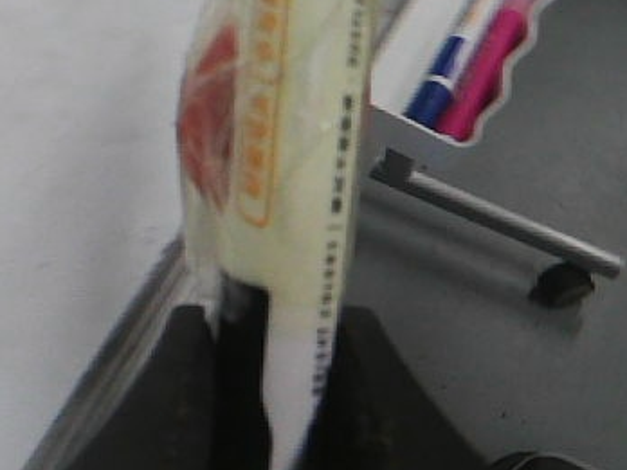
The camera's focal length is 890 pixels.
What distance is there between point (357, 443) and point (98, 220)?
[A] 126 mm
[B] 384 mm
[C] 220 mm
A
What is the distance between the camera and point (554, 146)?
[A] 221 mm
[B] 1324 mm
[C] 729 mm
[D] 401 mm
B
Point (373, 256) is how far from the camera?
[A] 589 mm
[B] 1207 mm
B
